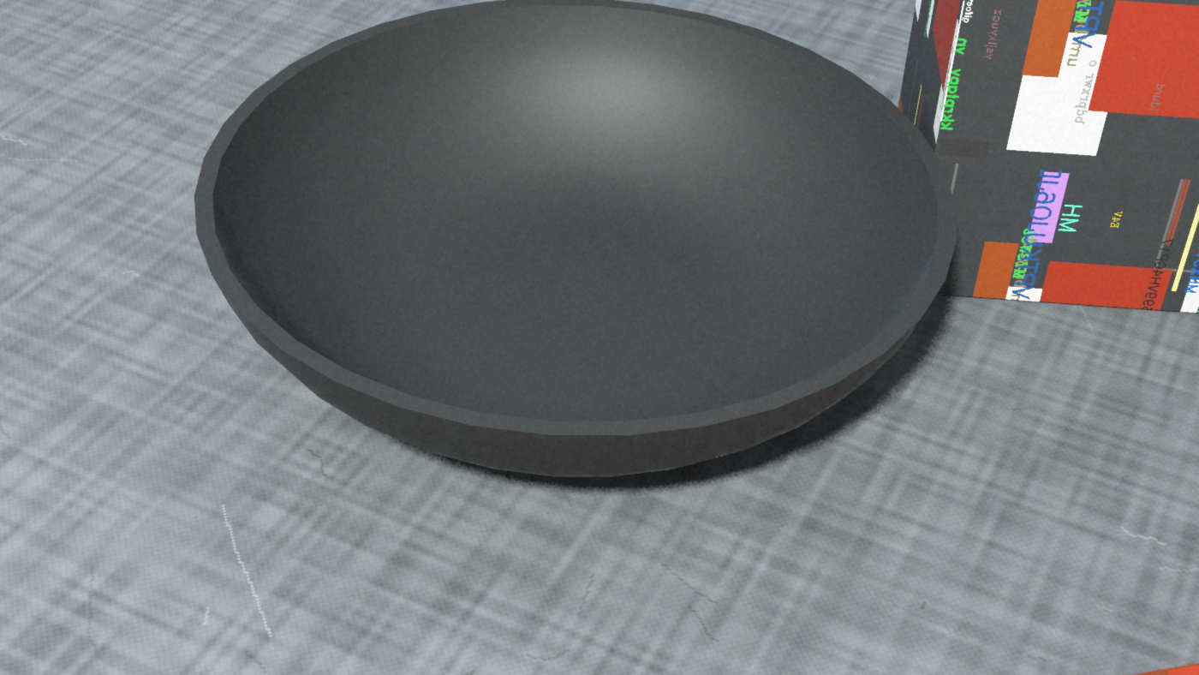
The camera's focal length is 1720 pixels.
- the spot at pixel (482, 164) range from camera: 34.0 cm
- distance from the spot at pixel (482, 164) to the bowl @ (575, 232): 2.4 cm
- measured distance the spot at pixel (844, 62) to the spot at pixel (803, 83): 6.7 cm
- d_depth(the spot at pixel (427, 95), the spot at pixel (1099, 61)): 4.6 cm
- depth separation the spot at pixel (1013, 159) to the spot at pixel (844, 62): 8.7 cm
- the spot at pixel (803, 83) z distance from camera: 33.1 cm
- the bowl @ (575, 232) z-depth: 33.2 cm
